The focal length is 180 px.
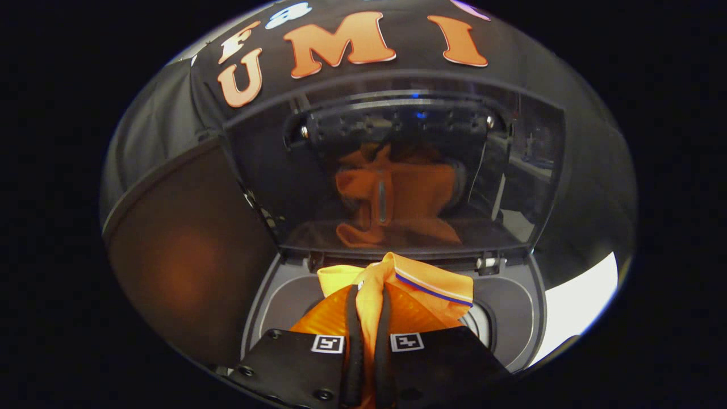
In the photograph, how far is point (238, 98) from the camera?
1.672 ft

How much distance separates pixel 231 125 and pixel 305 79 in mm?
478

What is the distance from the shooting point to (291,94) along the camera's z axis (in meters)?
0.520

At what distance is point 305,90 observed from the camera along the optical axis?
50.8cm

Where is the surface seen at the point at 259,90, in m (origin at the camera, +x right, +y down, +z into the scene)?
(-0.460, -0.565, 0.495)

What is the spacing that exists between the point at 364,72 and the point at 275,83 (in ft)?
1.187

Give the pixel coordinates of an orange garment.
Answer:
(423, 283)

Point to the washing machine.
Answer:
(512, 318)

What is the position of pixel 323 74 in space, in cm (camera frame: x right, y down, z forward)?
(-16.1, -54.5, 45.9)

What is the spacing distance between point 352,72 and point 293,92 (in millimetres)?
240

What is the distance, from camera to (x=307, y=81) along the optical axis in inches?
18.93

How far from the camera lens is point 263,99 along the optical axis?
0.531 metres

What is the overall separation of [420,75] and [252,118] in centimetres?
71.2

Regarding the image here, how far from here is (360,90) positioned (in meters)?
0.501

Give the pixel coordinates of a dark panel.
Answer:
[187, 255]

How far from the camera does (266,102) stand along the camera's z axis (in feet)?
1.780

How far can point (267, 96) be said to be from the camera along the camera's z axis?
52.2 cm
